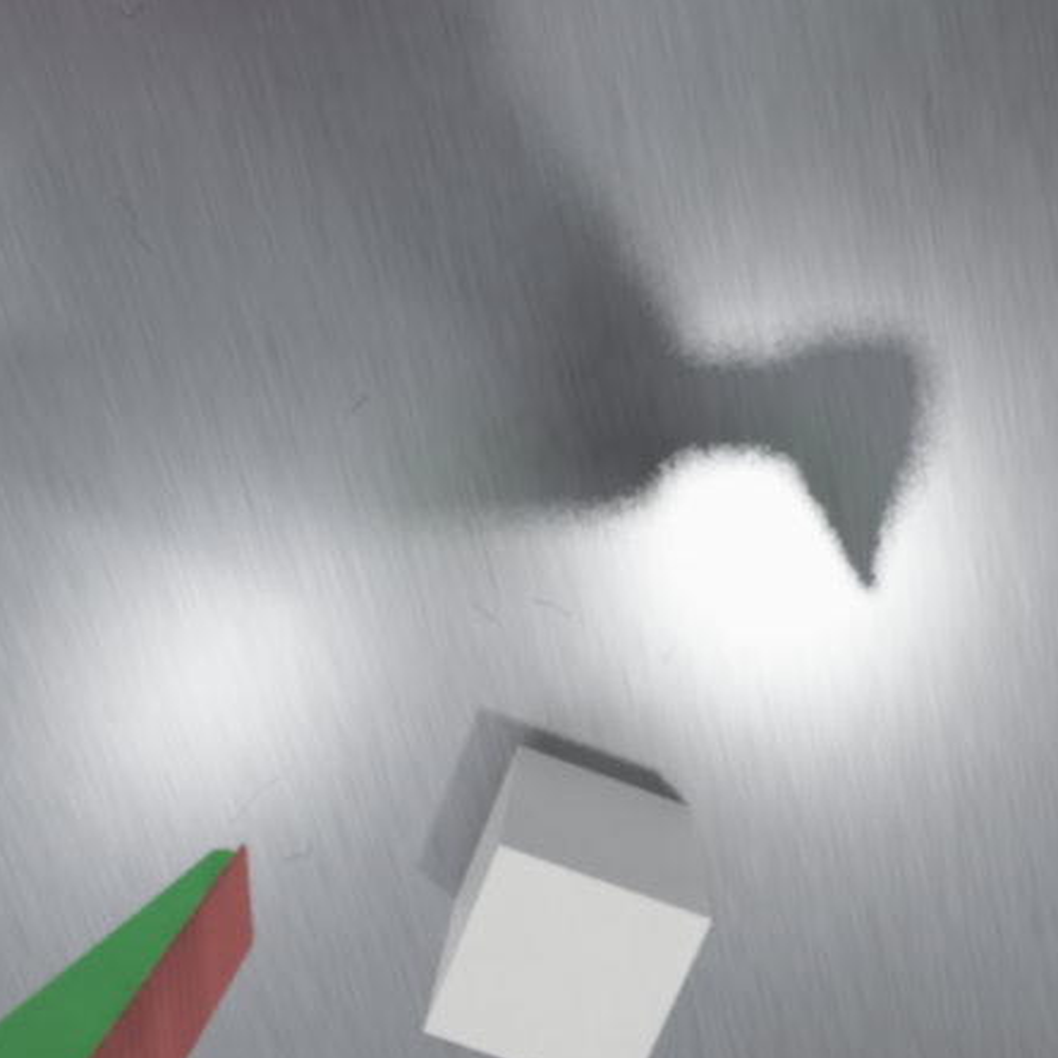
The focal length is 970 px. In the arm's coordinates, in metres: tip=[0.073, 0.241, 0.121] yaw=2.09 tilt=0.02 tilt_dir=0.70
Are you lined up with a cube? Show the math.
Cube: pixel (573, 925)
Going straight down, the gripper lands at: (659, 655)
Gap right in the image ≈ -0.015 m
Gap up in the image ≈ -0.030 m
Image right, in the arm's axes = (cos(yaw), sin(yaw)) = (cos(2.09), sin(2.09)) = (-0.496, 0.868)
Image up, in the arm's axes = (-sin(yaw), cos(yaw)) = (-0.868, -0.496)
Move = gap right × image right + gap up × image up = -0.015 × (-0.496, 0.868) + (-0.030) × (-0.868, -0.496) = (0.033, 0.002) m
New position = tip + move = (0.073, 0.241) + (0.033, 0.002) = (0.106, 0.243) m
Length of the move = √(0.033² + 0.002²) = 0.033 m
Lined up (within 0.02 m)? 0.033 ≥ 0.02, so no
